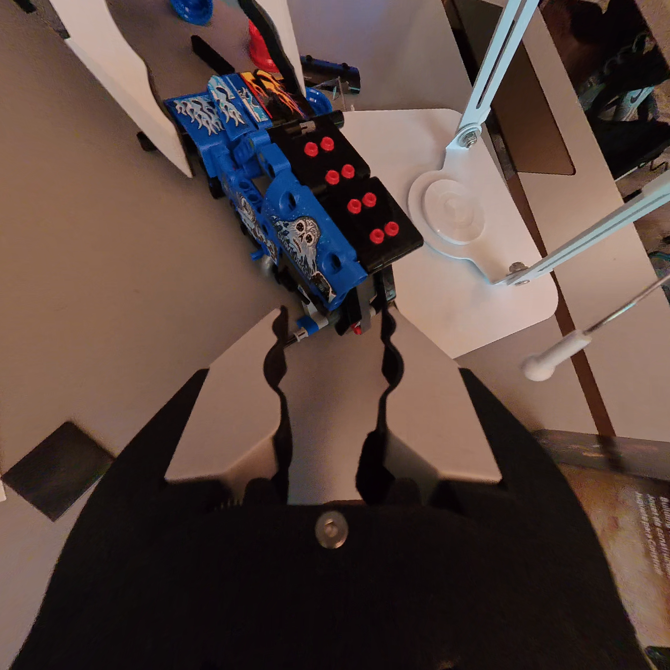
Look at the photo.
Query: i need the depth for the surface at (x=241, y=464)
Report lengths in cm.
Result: ~6.4 cm
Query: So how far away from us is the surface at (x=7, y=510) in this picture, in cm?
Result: ~12.9 cm
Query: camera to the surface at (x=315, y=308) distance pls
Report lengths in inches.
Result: ~6.0 in
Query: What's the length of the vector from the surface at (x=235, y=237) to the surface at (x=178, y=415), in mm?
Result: ~149 mm
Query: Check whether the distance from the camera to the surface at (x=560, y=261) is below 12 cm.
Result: no
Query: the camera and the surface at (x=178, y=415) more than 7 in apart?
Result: no
